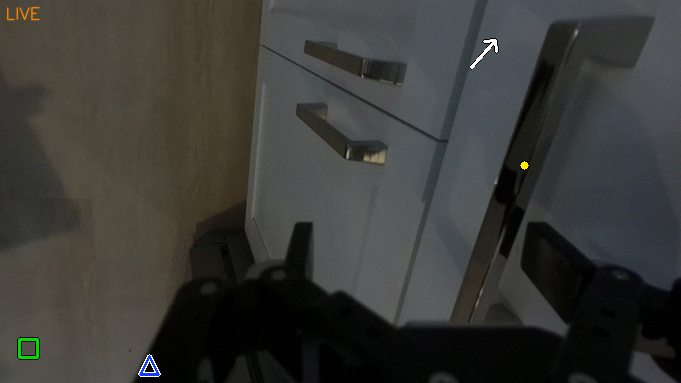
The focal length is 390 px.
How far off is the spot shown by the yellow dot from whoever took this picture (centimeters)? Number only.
14.5
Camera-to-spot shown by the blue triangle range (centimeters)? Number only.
8.2
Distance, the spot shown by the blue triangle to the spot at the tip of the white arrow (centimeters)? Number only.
19.7
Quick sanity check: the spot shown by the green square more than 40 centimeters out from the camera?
yes
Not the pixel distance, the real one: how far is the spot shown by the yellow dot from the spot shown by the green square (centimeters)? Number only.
115.5
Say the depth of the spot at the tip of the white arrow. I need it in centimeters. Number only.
19.4
